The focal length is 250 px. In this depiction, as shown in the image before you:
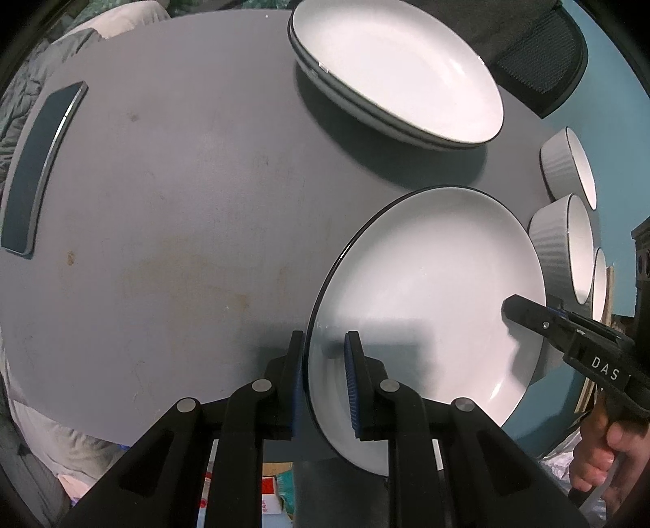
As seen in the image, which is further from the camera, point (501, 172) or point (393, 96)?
point (501, 172)

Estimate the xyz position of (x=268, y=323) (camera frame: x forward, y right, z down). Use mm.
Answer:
(131, -30, 27)

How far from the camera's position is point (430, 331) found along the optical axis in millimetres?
134

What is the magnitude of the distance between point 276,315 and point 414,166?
128 millimetres

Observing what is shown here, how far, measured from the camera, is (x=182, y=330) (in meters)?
0.119

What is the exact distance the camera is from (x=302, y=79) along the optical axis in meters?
0.130

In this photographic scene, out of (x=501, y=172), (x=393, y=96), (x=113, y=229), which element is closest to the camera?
(x=113, y=229)

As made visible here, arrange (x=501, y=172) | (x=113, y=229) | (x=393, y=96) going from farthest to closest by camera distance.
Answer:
(x=501, y=172)
(x=393, y=96)
(x=113, y=229)

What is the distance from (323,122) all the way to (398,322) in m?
0.127

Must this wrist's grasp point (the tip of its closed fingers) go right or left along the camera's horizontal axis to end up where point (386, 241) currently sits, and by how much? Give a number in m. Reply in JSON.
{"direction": "right", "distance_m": 0.031}

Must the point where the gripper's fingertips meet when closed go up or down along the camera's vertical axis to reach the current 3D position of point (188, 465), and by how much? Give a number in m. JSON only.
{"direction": "down", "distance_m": 0.017}

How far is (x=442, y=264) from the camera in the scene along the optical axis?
0.133 m

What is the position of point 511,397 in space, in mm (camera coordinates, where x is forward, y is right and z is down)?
(123, 134, 89)

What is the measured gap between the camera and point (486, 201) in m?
0.117

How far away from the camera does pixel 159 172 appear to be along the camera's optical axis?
0.371ft

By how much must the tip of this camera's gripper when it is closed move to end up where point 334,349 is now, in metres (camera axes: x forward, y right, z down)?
(-0.013, 0.005, 0.002)

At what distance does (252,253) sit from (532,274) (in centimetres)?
18.1

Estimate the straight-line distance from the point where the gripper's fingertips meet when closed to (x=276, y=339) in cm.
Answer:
2.6

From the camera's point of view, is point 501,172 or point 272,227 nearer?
point 272,227

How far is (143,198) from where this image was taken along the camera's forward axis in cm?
11.2

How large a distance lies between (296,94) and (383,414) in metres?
0.174

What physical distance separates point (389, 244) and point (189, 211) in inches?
4.23

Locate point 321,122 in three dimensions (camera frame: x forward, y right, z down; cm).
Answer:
(13.4, -0.2, -9.3)

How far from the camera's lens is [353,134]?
0.455ft

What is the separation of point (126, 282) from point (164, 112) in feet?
0.359

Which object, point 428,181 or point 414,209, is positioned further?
point 428,181

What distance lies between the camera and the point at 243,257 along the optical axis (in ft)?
0.416
